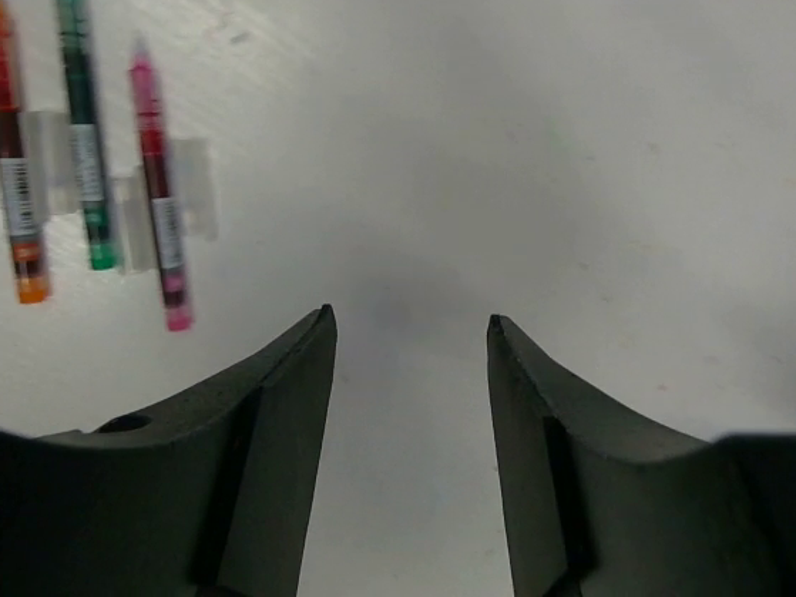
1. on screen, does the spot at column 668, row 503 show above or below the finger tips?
Below
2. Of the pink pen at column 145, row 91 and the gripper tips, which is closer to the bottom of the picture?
The gripper tips
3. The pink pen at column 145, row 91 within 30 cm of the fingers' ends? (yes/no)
Yes
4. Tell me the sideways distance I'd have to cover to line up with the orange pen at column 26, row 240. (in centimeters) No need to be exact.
Left: 16 cm
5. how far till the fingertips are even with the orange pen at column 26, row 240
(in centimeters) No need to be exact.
6 cm
